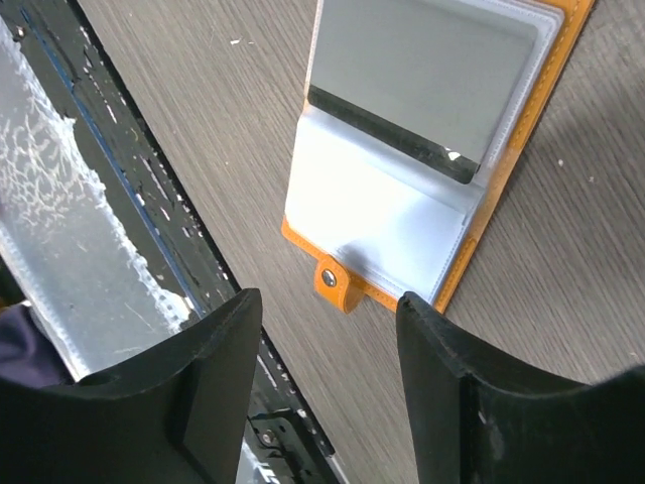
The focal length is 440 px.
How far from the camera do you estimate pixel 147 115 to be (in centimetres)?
31.3

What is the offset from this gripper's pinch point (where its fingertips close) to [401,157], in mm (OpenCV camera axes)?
(32, -55, 35)

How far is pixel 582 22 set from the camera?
13.2 centimetres

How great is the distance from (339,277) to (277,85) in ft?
0.341

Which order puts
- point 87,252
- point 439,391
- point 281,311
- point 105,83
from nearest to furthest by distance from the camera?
point 439,391 → point 281,311 → point 105,83 → point 87,252

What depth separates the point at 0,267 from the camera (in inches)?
34.87

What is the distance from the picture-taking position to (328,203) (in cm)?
22.0

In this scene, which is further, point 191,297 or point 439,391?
point 191,297

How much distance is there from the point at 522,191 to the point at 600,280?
4.4 centimetres

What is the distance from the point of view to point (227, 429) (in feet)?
0.335

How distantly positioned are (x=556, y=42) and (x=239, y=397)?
5.67 inches

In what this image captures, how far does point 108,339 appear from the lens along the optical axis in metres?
0.544

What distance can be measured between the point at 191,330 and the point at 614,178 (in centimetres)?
14.3

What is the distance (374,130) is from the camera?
186 mm

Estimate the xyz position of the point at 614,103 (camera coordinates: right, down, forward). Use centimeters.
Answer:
(9.5, -4.5, 13.8)

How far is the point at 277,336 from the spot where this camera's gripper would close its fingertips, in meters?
0.172

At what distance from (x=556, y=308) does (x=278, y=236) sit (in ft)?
0.518

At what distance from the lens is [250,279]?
1.004 feet

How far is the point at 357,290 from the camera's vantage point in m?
0.223

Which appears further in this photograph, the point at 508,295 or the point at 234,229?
the point at 234,229

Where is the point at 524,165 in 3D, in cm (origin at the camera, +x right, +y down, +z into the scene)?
(7.7, -2.9, 16.3)

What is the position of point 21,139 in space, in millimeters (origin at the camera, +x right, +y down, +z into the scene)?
(-325, -110, 477)

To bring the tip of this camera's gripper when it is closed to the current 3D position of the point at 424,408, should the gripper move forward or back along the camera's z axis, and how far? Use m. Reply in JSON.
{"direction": "back", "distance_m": 0.048}

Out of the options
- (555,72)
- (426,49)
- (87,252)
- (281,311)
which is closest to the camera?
(555,72)

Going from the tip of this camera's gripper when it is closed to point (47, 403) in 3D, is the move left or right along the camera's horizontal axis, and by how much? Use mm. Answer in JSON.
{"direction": "left", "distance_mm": 29}

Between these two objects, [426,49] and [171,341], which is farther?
[426,49]

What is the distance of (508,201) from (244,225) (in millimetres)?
170
